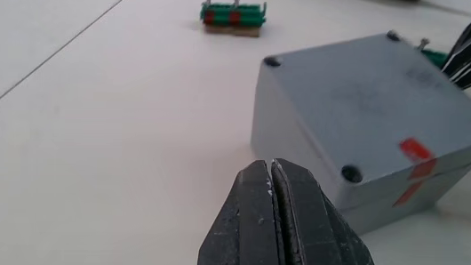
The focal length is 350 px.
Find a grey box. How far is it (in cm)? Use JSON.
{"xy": [364, 108], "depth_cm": 14.3}
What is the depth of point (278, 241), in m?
0.07
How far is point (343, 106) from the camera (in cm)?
13.9
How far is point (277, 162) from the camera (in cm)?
9.3
